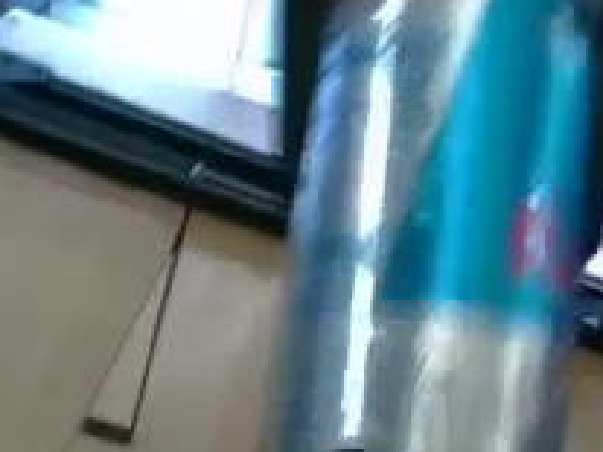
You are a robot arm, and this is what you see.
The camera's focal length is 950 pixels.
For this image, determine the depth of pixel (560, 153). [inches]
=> About 6.8 in.
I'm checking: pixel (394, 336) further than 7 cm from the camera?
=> Yes
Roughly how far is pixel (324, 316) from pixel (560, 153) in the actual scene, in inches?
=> 2.1 in or so.
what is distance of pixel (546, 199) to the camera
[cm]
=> Approximately 16.7 cm.
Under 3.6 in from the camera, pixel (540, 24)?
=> No
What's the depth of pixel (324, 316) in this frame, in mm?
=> Close to 166 mm.
